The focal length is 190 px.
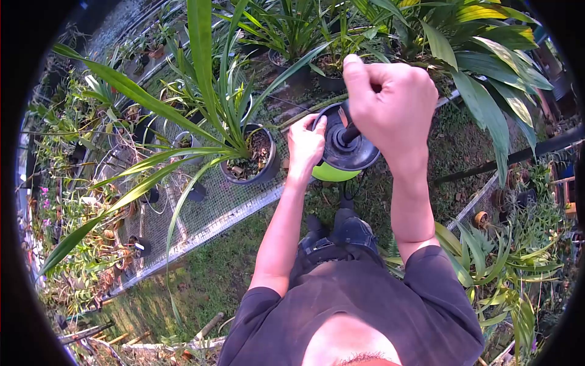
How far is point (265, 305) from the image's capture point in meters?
0.267

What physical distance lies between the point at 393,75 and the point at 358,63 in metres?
0.031

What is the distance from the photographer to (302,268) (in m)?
0.496

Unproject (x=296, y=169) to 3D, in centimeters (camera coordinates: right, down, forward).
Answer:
(-1.3, -3.2, 34.1)

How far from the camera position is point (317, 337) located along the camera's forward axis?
18.1 centimetres

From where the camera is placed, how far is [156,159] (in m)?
0.220

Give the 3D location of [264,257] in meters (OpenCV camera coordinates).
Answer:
(-0.083, 0.148, 0.372)

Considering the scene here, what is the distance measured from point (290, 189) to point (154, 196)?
2.880 ft

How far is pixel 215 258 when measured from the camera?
1.419m

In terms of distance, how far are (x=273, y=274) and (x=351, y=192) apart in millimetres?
1095

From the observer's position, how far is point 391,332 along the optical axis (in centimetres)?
16.0

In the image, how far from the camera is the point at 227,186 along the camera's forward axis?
2.569 feet

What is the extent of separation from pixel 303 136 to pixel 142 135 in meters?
0.654

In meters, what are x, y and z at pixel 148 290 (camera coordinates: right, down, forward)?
(-1.655, 1.100, 1.253)

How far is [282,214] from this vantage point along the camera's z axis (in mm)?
353

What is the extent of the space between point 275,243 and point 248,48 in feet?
3.335

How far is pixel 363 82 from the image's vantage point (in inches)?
5.11
